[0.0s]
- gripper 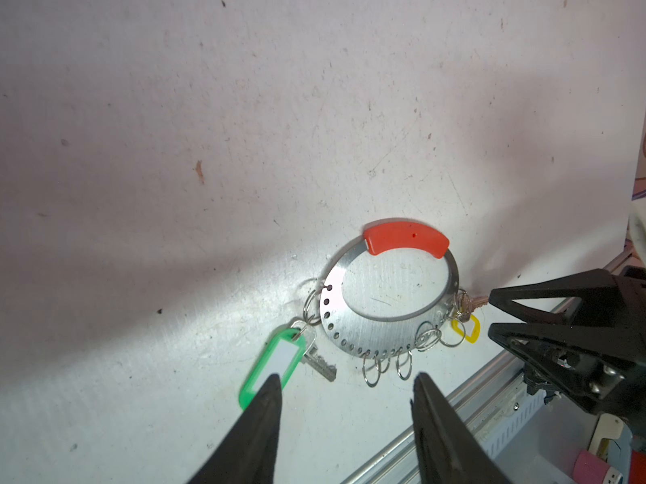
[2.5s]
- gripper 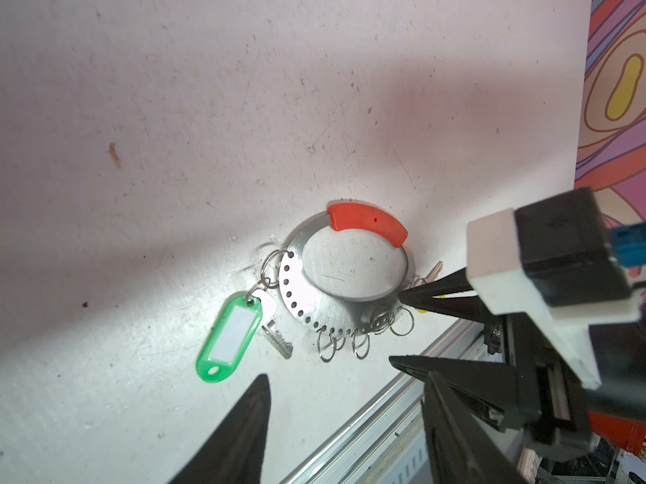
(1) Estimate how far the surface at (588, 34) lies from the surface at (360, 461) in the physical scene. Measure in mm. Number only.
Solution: 724
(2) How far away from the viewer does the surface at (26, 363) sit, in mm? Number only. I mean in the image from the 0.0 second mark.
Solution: 111
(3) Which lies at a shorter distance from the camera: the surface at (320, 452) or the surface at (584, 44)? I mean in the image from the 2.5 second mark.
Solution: surface at (320, 452)
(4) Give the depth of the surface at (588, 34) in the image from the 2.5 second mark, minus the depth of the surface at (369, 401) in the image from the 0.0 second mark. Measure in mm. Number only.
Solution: 242
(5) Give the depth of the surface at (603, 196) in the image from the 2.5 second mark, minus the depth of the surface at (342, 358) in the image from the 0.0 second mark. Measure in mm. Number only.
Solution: 305
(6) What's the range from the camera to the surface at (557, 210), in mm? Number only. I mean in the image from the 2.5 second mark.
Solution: 91
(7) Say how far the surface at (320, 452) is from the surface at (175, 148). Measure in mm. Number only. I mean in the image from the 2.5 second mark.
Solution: 223
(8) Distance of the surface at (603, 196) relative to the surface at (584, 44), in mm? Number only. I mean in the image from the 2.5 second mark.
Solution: 266
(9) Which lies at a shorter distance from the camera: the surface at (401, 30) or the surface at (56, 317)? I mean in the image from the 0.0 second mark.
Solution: surface at (56, 317)
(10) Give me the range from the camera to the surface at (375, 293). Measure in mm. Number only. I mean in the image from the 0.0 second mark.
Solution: 186
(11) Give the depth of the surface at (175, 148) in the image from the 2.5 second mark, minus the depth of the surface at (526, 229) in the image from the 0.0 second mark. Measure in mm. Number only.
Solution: -138
